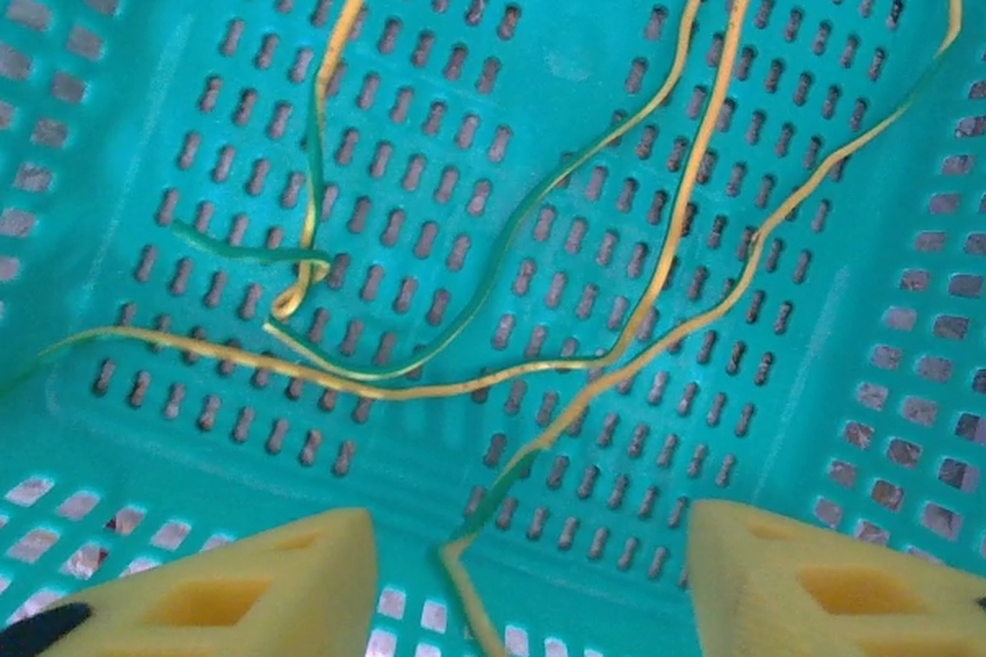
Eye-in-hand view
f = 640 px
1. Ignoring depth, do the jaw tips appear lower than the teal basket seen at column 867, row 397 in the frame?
Yes.
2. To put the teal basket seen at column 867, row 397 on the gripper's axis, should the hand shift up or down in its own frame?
In the gripper's frame, the vertical direction toward the teal basket seen at column 867, row 397 is down.
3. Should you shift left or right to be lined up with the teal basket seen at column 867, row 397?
Horizontally, the teal basket seen at column 867, row 397 is offset from the gripper to the right.
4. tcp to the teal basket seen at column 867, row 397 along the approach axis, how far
Along the tool axis, the teal basket seen at column 867, row 397 sits beyond the tool tip by 7.1 centimetres.
